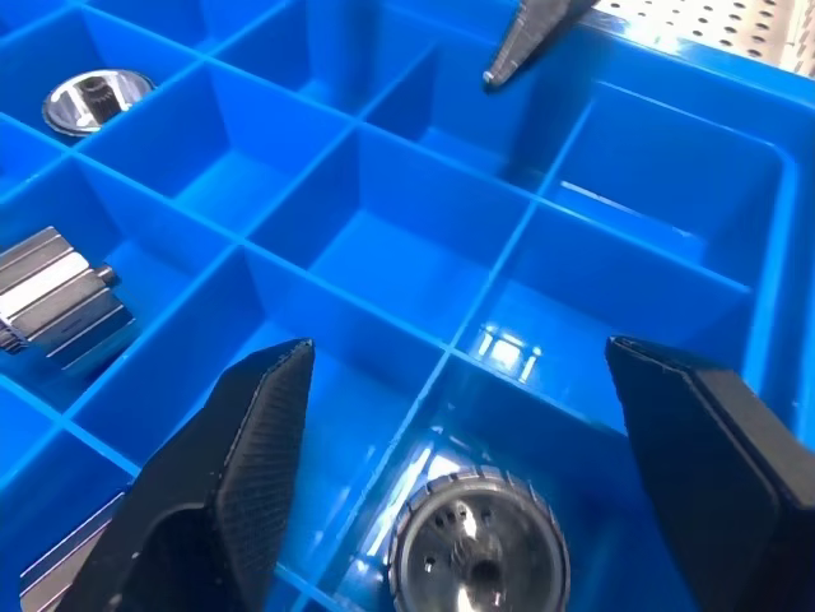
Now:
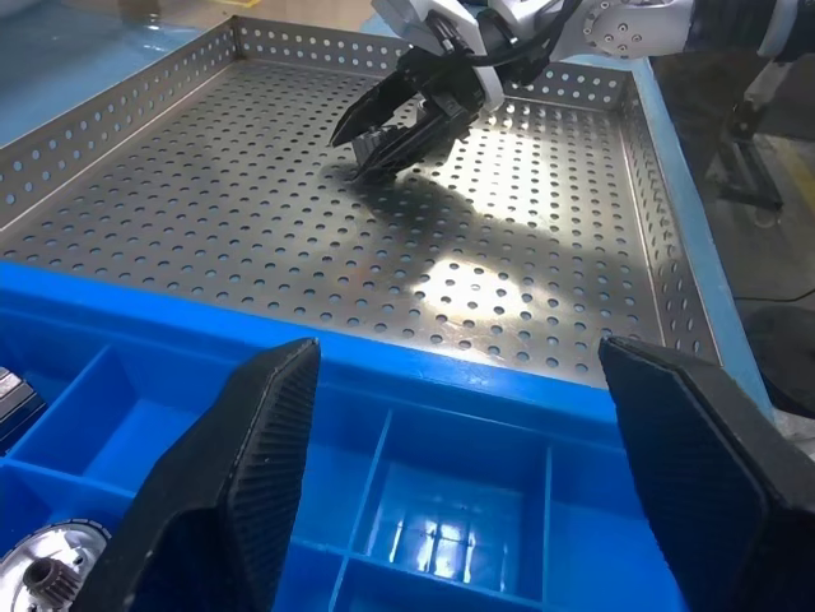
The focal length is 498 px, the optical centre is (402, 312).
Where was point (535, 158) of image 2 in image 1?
out of view
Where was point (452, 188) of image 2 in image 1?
out of view
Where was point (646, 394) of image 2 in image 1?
on the gripper
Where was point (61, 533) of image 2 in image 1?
[118, 75]
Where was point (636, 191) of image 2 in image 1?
out of view
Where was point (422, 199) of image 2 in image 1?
out of view
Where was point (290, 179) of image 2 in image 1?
out of view
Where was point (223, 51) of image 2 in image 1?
out of view
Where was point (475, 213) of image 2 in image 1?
out of view
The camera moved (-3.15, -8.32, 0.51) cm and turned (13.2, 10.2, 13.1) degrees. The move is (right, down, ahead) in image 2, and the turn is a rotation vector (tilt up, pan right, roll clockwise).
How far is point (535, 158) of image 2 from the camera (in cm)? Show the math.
Match in image 1: out of view, so can't triangulate
Estimated depth ≈ 40.3 cm
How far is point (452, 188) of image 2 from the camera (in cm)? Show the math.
Match in image 1: out of view, so can't triangulate
Estimated depth ≈ 36.8 cm
